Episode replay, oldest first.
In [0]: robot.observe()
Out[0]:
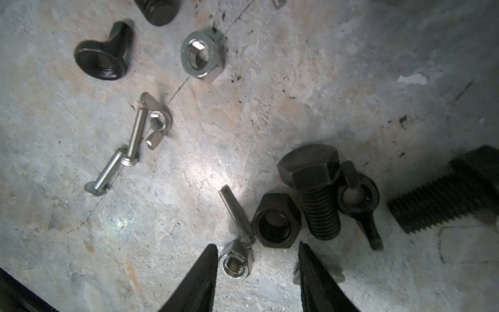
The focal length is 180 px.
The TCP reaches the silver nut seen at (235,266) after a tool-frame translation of 10 millimeters left, 17 millimeters down and 5 millimeters forward.
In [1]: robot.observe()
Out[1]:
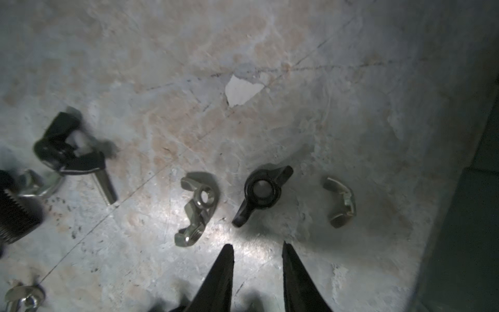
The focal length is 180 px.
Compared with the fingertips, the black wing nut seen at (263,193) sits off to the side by 6 millimeters right.
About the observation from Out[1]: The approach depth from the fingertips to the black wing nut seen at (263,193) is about 20 millimeters.
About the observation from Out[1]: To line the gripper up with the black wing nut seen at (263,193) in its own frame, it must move 23 millimeters up.
